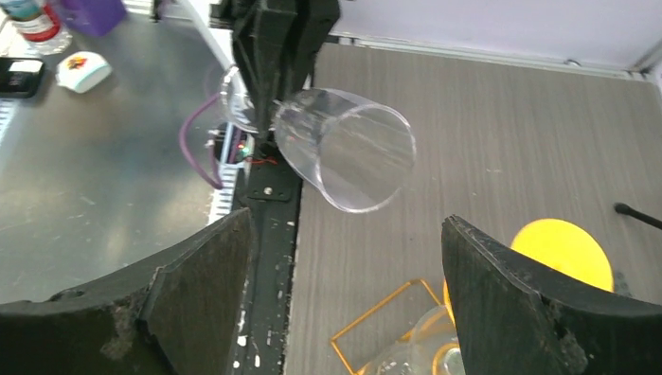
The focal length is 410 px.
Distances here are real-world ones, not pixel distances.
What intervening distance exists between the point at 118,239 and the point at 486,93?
0.677 m

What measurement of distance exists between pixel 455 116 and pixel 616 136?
0.321 m

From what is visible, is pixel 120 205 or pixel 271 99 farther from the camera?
pixel 120 205

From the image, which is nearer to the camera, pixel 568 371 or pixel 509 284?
pixel 568 371

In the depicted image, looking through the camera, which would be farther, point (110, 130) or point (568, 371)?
point (110, 130)

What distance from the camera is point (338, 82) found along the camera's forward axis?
2.468 feet

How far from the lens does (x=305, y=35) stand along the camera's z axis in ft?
0.892

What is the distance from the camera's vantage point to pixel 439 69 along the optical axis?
30.81 inches

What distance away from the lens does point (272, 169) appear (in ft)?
2.169

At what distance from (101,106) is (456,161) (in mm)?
606

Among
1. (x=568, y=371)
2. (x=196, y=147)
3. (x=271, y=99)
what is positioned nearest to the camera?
(x=568, y=371)

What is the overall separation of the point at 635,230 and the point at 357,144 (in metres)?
0.695

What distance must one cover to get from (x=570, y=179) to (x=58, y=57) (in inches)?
36.40

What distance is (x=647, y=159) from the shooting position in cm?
73.6

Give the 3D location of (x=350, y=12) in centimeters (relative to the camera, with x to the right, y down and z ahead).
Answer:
(4.1, -35.3, 81.2)

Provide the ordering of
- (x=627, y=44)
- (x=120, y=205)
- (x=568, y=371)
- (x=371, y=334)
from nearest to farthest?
1. (x=568, y=371)
2. (x=371, y=334)
3. (x=120, y=205)
4. (x=627, y=44)

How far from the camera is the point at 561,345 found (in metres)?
0.064

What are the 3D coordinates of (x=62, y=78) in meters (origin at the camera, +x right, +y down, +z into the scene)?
(-0.439, -0.179, 0.681)

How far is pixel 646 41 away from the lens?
31.62 inches

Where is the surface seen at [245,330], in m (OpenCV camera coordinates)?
(-0.116, 0.195, 0.573)

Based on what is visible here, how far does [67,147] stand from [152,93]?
155 millimetres

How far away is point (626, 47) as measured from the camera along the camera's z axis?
0.826 metres

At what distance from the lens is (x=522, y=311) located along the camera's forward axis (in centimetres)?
7.8
